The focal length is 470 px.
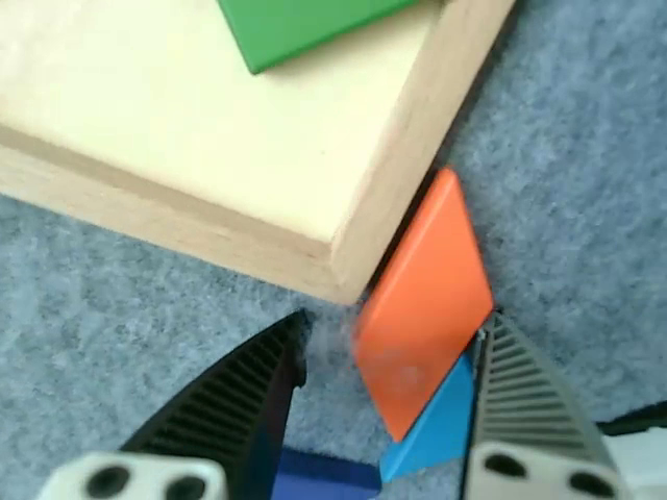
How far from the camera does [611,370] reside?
0.422 ft

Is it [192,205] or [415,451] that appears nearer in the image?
[192,205]

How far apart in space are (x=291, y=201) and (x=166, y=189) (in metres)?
0.026

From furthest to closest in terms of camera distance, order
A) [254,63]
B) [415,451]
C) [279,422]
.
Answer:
[415,451]
[279,422]
[254,63]

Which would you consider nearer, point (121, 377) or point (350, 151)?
point (350, 151)

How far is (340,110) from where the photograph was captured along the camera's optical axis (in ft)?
0.302

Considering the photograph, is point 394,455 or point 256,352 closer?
point 256,352

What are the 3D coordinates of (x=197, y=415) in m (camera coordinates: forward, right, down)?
(0.090, -0.026, 0.031)

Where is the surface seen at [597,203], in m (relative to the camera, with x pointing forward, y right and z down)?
(0.106, 0.059, -0.011)

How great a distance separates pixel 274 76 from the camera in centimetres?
8.9

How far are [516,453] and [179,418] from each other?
0.059 m

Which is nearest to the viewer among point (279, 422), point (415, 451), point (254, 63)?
point (254, 63)

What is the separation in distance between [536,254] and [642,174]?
2.8 cm

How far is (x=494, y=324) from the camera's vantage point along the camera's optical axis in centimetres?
11.2

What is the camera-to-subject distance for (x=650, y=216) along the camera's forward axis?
0.107m

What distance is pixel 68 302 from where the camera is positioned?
0.111 m

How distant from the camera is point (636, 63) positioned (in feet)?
0.302

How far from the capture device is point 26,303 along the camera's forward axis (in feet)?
0.363

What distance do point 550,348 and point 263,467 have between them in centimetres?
7.9

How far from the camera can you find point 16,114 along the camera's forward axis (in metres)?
0.090

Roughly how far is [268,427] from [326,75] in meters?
0.071

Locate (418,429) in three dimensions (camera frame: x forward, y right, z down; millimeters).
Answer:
(125, 22, 47)

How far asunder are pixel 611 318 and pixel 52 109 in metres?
0.135
